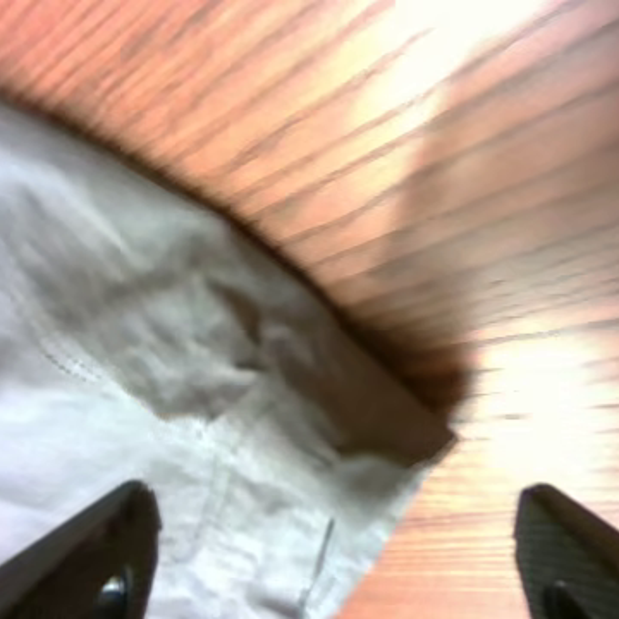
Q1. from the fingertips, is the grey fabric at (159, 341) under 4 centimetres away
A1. Nope.

